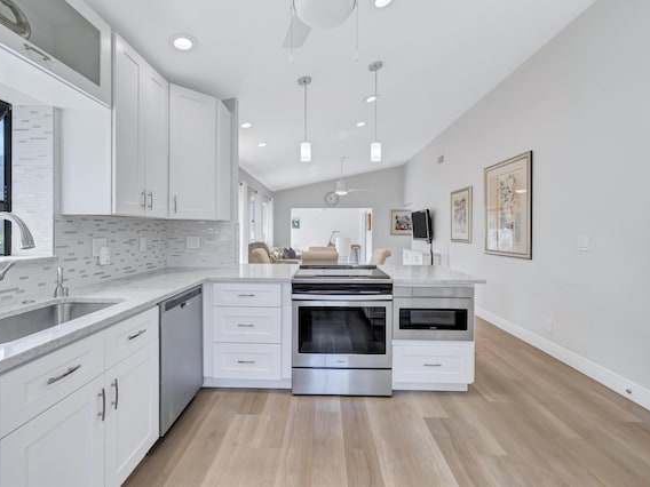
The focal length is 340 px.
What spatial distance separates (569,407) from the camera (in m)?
2.33

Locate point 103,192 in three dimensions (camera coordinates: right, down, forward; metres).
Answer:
(-1.22, -0.28, 1.84)

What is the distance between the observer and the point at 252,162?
6.34m

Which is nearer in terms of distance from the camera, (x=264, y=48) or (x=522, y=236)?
(x=264, y=48)

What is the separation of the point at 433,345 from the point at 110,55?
2.66 meters

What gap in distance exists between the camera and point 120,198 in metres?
1.90

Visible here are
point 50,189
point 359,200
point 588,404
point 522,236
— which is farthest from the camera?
point 359,200

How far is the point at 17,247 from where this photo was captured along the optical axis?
172 centimetres

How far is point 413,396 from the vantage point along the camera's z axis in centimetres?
245

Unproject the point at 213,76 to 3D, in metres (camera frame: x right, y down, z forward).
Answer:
(-0.91, -1.36, 2.74)

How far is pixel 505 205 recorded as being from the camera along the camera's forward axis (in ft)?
13.3

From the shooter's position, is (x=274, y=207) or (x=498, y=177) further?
(x=274, y=207)

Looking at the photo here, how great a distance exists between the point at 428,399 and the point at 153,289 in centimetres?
195

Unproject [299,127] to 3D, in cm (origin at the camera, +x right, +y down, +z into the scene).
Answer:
(-36, -160, 470)

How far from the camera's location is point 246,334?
2.41 meters

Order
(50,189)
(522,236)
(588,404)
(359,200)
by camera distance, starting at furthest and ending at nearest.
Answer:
1. (359,200)
2. (522,236)
3. (588,404)
4. (50,189)

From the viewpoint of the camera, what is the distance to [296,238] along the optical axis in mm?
13210

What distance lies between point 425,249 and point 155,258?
19.5 ft

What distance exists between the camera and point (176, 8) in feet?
6.43

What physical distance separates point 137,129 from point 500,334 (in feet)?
13.3

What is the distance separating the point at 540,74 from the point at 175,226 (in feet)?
12.5

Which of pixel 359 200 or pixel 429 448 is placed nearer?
pixel 429 448

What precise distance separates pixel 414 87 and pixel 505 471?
3.76 meters
